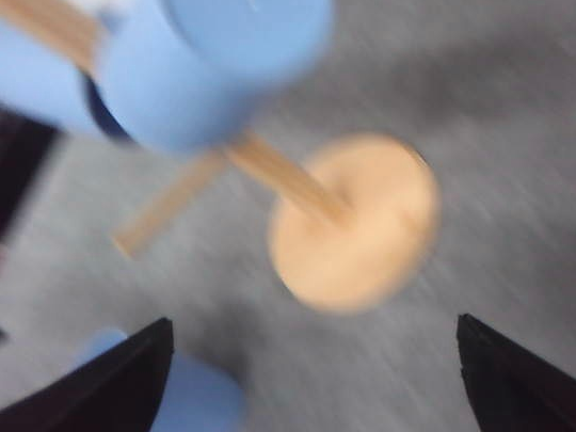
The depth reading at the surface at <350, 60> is 18.7 inches.
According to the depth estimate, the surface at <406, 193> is 13.8 inches from the camera.
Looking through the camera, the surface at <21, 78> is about 10.3 inches away.
